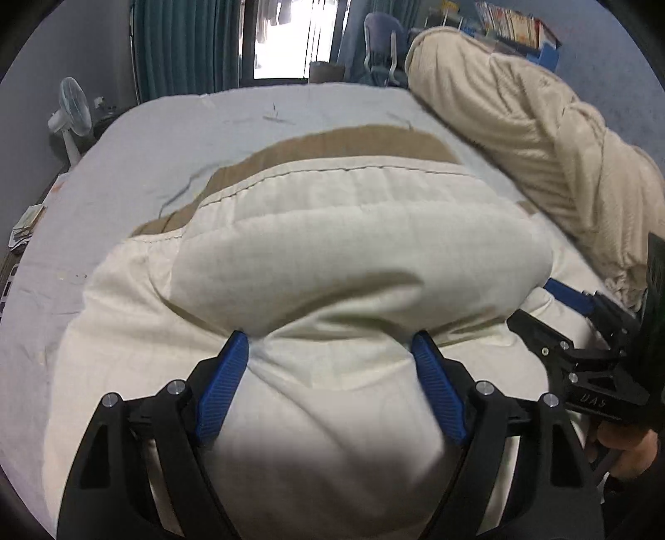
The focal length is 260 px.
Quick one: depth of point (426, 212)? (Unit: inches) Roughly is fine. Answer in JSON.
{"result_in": 4}
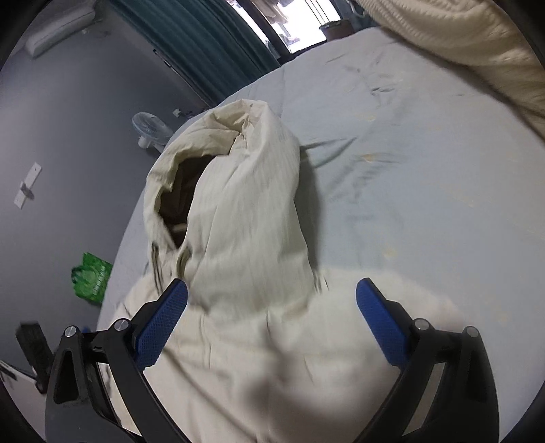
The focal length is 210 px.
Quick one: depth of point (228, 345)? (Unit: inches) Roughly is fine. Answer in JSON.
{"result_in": 7}
